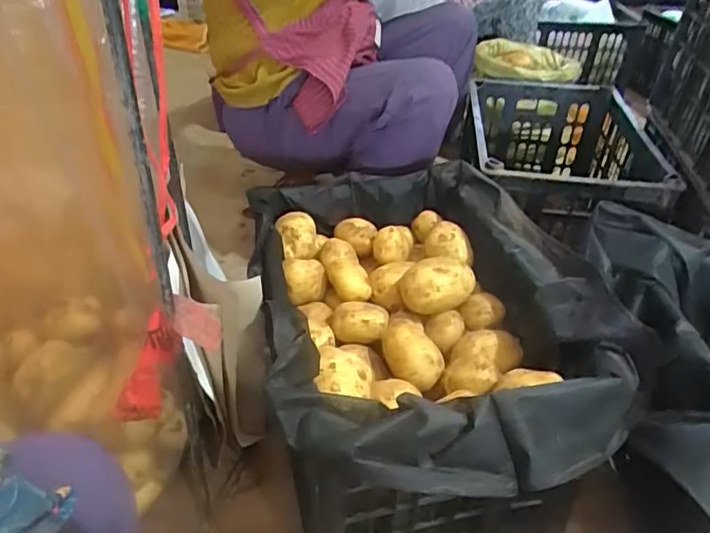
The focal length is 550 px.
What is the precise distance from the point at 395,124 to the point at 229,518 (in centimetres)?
61.2

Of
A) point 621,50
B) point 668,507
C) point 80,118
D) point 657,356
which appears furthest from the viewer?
point 621,50

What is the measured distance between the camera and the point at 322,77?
3.138 ft

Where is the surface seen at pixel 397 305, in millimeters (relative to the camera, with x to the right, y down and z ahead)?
(59, 55, 775)

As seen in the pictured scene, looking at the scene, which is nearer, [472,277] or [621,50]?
[472,277]

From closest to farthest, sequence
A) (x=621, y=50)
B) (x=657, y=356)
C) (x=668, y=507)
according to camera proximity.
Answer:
1. (x=657, y=356)
2. (x=668, y=507)
3. (x=621, y=50)

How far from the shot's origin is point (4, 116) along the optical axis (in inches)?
26.82

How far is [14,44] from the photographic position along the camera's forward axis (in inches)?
19.97

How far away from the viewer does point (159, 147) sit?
1.496 feet

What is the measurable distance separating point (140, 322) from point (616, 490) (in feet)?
2.273

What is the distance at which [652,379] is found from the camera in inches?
25.50

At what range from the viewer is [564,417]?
535mm

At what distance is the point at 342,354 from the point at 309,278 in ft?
0.588

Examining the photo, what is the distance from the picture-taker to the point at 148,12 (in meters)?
0.401

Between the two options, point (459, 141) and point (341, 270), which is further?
point (459, 141)

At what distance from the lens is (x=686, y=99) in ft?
3.370

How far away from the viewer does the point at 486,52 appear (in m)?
1.452

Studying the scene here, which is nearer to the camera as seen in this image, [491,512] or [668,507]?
[491,512]

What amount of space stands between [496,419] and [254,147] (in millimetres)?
761

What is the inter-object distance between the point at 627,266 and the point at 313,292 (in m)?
0.408

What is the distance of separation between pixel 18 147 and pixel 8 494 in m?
0.631

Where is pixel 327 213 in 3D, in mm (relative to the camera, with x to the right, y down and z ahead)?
(-44, -84, 879)

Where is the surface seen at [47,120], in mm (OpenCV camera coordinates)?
(-355, -169, 633)
